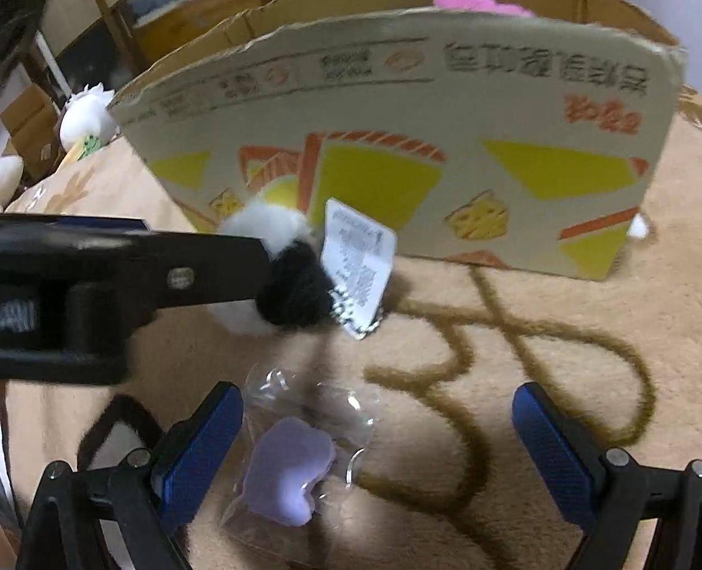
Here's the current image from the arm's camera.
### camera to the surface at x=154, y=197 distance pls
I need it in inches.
10.3in

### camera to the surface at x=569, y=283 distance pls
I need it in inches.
5.1in

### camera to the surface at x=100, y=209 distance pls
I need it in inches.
11.9in

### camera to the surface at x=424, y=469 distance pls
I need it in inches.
4.3in

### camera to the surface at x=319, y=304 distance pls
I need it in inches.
5.5in

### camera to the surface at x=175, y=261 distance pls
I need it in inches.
2.9in

